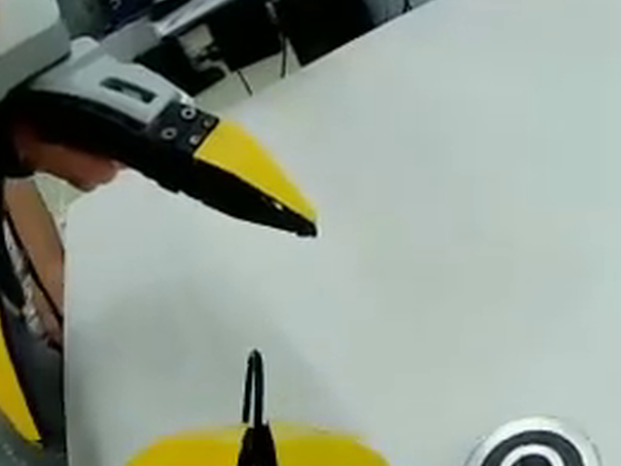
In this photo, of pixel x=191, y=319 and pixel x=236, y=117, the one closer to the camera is pixel x=191, y=319.
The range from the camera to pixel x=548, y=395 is 16 cm.
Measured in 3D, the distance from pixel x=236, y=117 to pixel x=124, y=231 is 19 cm.
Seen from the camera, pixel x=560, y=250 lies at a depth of 21 cm.
